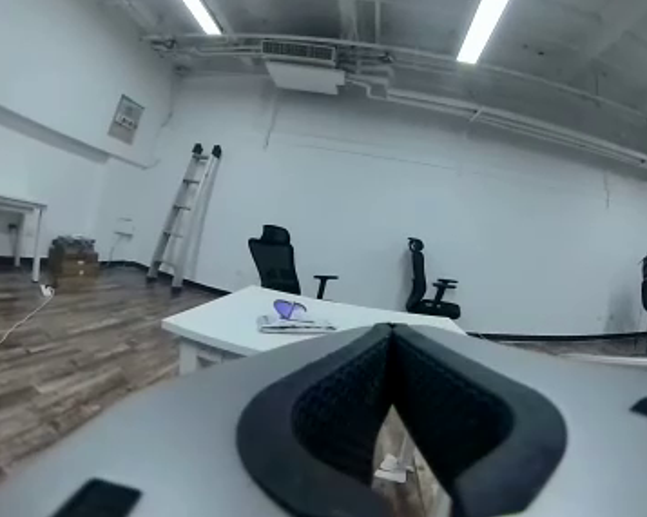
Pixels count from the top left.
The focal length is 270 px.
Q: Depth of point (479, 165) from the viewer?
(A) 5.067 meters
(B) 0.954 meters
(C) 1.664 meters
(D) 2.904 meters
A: (D)
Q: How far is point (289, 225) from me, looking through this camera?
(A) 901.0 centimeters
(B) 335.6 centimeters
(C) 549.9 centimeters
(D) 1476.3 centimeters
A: (B)
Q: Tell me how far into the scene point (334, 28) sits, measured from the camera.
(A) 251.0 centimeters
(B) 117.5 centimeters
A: (A)
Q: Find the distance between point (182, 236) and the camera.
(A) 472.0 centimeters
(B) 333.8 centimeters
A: (B)
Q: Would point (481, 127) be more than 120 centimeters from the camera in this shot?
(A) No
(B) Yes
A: (B)
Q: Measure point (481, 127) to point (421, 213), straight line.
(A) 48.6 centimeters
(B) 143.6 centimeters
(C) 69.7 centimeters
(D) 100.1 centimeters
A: (B)
